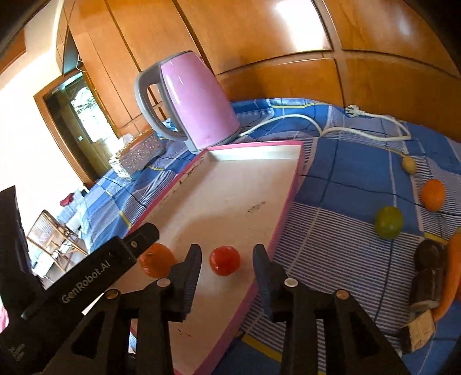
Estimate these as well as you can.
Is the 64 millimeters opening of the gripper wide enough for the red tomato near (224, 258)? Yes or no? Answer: yes
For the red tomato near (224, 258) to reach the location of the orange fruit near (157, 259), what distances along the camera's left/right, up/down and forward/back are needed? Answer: left: 70 millimeters, down: 12 millimeters and forward: 21 millimeters
